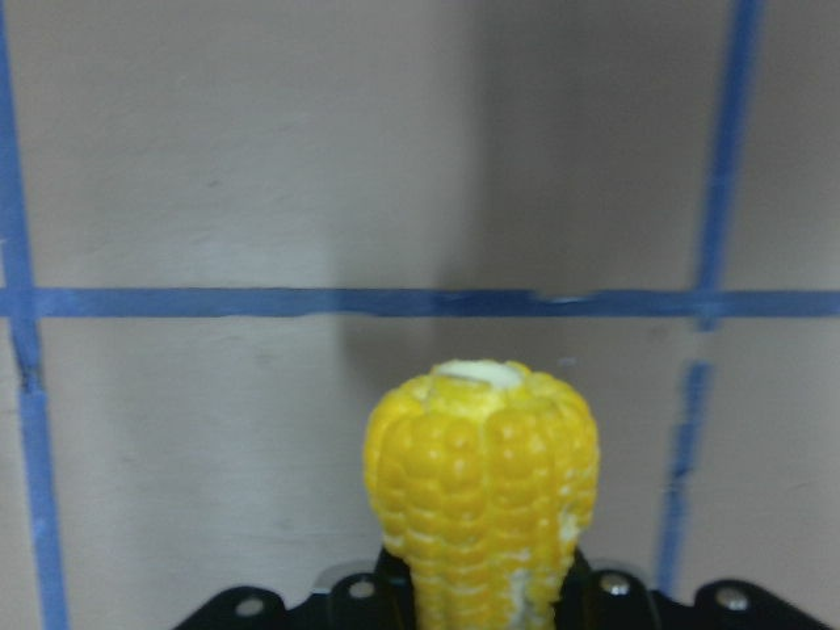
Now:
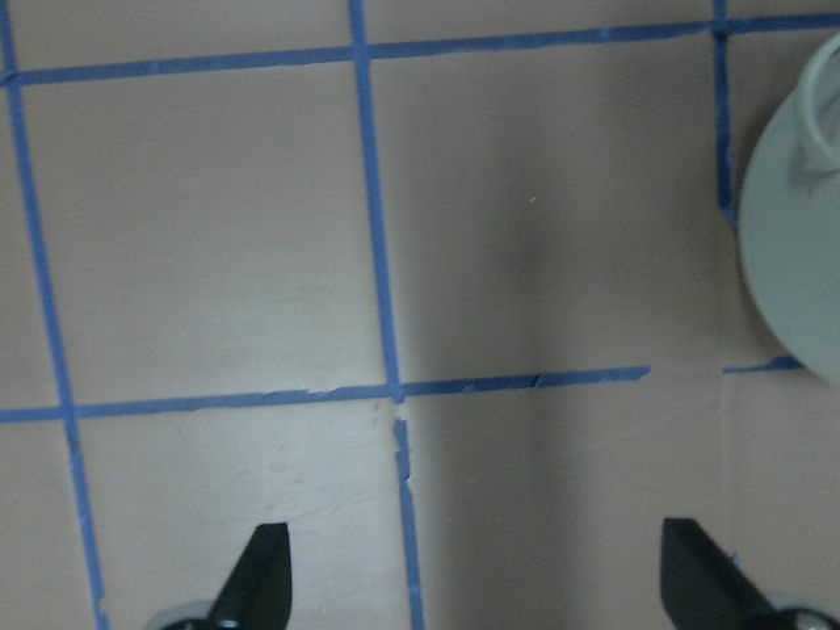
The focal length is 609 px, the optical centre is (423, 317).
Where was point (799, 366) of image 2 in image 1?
out of view
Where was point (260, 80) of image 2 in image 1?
out of view
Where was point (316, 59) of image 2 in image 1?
out of view
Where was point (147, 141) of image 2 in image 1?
out of view
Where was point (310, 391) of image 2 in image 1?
[535, 295]
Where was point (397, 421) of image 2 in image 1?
[690, 366]
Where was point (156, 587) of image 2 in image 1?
out of view
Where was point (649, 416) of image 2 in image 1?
out of view
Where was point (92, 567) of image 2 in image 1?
[65, 608]
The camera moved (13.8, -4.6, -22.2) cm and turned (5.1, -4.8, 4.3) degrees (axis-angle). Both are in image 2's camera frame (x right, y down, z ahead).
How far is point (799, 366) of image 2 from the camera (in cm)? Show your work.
Same point in image 1: out of view, so can't triangulate
Estimated depth: about 43.2 cm
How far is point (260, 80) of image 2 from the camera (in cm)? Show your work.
Same point in image 1: out of view, so can't triangulate
Estimated depth: about 40.7 cm
